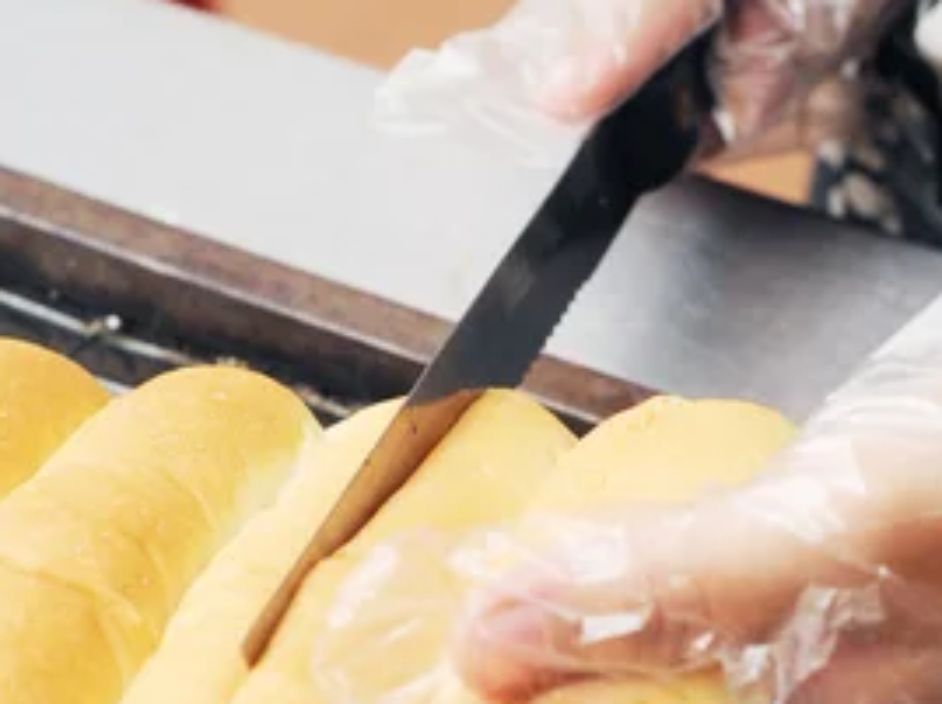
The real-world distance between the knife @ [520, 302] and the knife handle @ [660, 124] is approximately 4 in.
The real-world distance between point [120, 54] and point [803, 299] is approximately 7 in.
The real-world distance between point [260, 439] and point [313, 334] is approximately 2 in.
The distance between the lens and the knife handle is 32 in.
